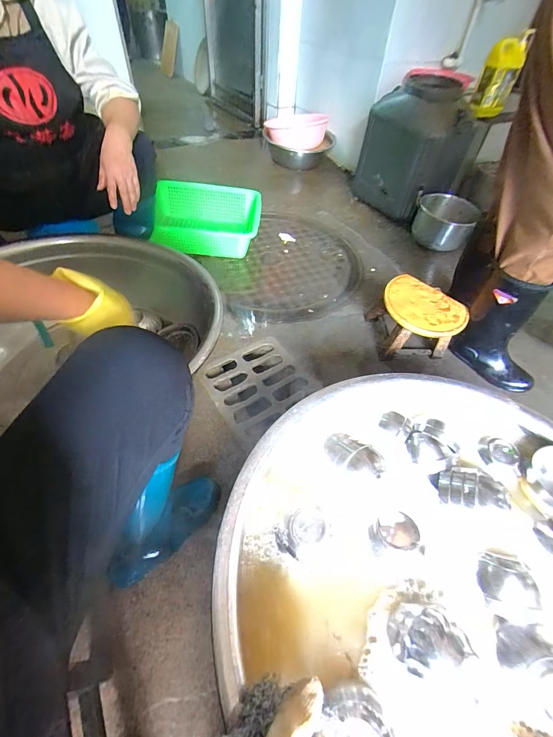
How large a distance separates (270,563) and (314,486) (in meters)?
0.142

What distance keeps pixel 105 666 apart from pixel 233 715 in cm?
27.6

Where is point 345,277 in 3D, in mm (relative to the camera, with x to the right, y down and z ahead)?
(275, -363, 1299)

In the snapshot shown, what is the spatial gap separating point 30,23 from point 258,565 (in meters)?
1.130

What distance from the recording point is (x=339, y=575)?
19.03 inches

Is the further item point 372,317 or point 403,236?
point 403,236

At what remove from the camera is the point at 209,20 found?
1.859m

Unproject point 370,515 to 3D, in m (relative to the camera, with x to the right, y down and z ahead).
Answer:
(0.159, 0.248, 0.547)

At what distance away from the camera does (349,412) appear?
0.665 metres

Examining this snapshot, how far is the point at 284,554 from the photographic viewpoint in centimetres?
50.5

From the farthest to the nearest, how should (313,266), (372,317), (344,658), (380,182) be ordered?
(380,182), (313,266), (372,317), (344,658)

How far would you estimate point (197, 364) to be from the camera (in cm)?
64.8

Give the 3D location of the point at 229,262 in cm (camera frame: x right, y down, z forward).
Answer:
(-18.9, -43.0, 131.2)

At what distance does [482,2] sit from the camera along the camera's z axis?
1496 mm

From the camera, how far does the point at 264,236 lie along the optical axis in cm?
139.2

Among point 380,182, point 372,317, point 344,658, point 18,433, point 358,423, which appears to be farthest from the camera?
point 380,182

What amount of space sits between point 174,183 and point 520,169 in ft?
3.975

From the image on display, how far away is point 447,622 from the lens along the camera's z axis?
45.3cm

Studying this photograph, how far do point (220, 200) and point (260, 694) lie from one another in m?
1.512

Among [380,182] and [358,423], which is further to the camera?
[380,182]

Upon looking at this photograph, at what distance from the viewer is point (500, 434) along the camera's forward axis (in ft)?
2.171

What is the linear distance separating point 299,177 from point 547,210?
1.393m
